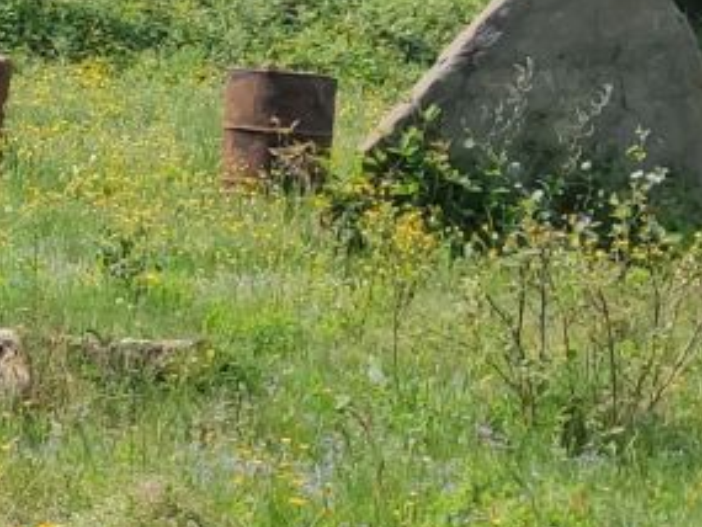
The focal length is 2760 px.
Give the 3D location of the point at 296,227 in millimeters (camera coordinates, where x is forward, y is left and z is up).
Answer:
(9534, 196, 121)

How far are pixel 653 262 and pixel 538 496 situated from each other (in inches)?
106

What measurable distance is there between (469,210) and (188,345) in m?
3.22

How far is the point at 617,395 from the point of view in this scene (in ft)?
21.0

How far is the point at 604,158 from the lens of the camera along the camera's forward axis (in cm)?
1012

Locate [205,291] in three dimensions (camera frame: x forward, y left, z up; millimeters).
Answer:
(8287, 437, -85)

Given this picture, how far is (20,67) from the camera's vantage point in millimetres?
16693

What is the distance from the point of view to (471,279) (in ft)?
28.3

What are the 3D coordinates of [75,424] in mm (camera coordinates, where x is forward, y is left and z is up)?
(6036, 601, -353)

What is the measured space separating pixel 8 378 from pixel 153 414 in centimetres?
33

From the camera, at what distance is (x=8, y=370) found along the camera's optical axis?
245 inches

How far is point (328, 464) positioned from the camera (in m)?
5.82

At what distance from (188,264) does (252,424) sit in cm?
265

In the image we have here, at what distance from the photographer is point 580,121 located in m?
10.0

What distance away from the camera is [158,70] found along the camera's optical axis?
1724 centimetres

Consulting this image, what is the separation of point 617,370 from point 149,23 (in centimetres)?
1239

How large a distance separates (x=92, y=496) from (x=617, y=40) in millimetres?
5227

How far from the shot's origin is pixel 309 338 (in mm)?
7493
